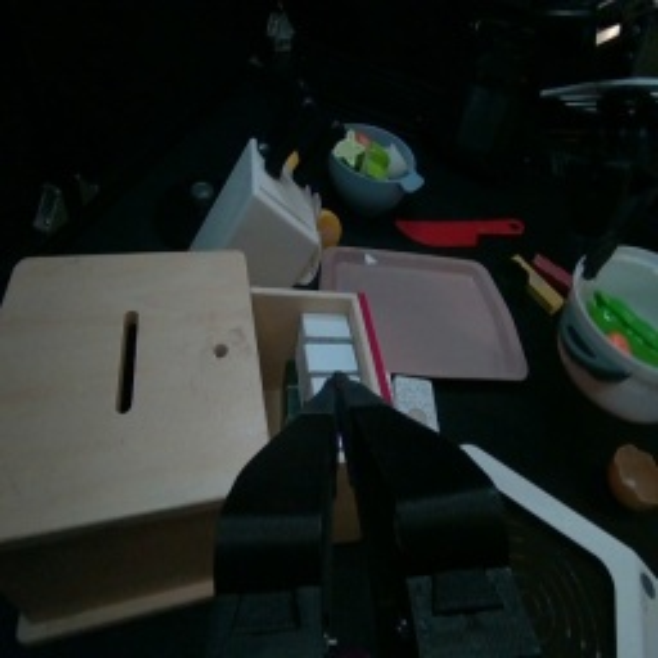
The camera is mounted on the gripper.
I want the depth gap: how far behind the surface at x=296, y=579 is the surface at x=615, y=291?
Answer:
38.8 centimeters
I want the depth gap: how far behind the surface at x=628, y=368 is the surface at x=381, y=91?
Answer:
50.6 centimeters
I want the depth gap: how far behind the surface at x=625, y=278 is the surface at x=384, y=88?
Answer:
41.6 centimeters
How far is the surface at x=296, y=579 located from the surface at x=625, y=278?
Answer:
51.7 centimeters
